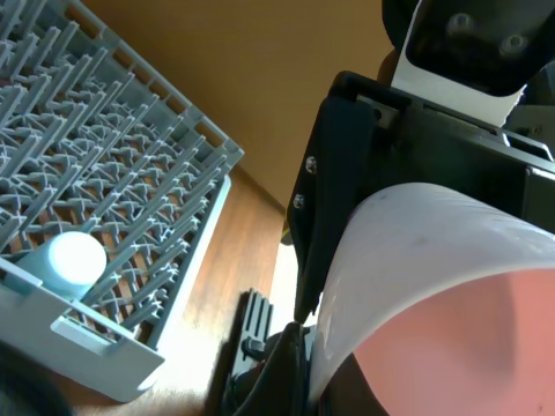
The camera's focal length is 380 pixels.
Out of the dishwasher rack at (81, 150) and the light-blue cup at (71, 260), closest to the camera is the light-blue cup.
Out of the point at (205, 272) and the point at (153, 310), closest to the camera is the point at (153, 310).
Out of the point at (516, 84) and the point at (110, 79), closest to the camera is the point at (516, 84).
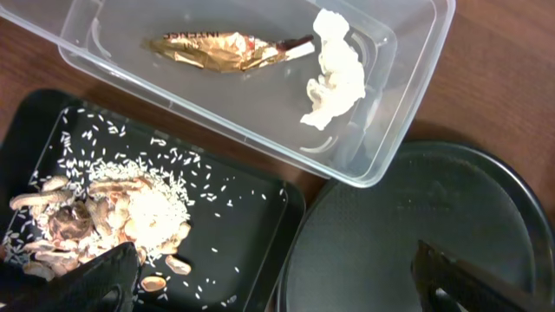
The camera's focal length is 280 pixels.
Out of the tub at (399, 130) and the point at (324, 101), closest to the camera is the tub at (399, 130).
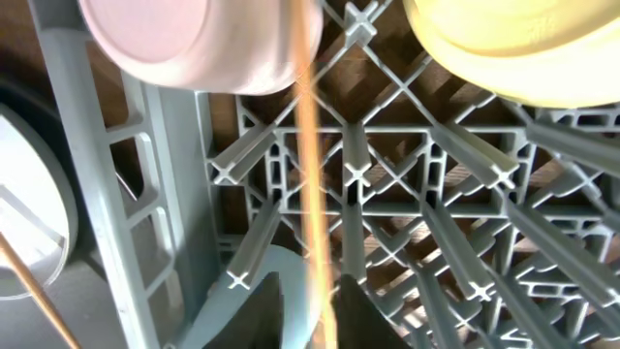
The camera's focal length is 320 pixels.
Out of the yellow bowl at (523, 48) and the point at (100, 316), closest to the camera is the yellow bowl at (523, 48).
